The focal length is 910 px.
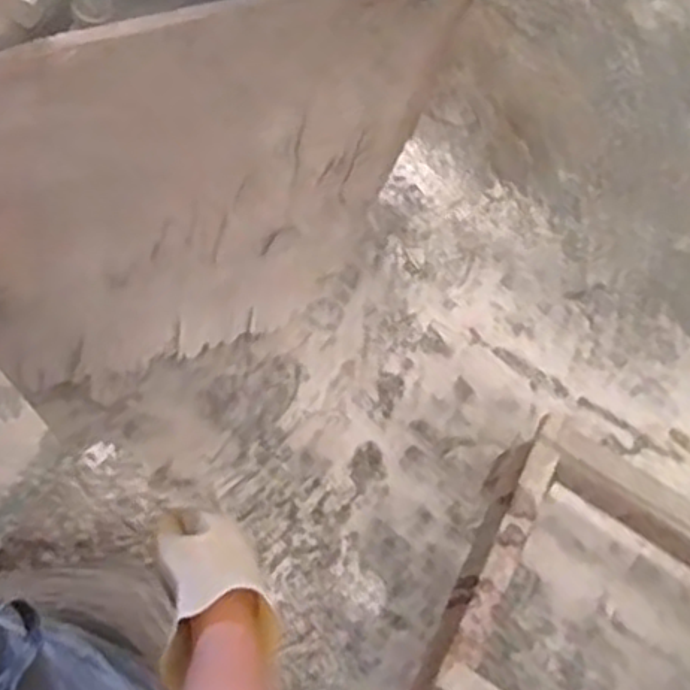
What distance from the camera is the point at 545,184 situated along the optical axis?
174.1 centimetres

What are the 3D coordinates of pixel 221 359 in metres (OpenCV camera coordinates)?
(-0.194, 0.017, 1.414)

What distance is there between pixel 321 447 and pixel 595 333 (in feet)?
1.767

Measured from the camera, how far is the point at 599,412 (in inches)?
62.65

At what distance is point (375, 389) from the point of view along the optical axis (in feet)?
4.913

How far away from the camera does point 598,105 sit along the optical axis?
1.834 meters

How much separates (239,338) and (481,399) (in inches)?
16.11

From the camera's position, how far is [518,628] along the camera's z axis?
1451 millimetres

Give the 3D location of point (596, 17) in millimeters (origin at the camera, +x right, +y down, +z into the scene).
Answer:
(531, -701, 1918)

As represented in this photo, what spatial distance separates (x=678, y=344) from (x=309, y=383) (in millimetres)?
661

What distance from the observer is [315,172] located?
105.5 cm

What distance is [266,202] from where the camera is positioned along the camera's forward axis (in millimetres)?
1063

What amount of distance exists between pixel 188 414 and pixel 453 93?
0.878 m

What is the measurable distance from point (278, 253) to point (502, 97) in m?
0.816

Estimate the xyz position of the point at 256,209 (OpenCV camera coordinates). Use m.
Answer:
(-0.107, -0.164, 1.070)

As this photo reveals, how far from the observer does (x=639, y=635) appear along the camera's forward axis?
57.58 inches

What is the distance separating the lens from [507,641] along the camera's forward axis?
1452 mm
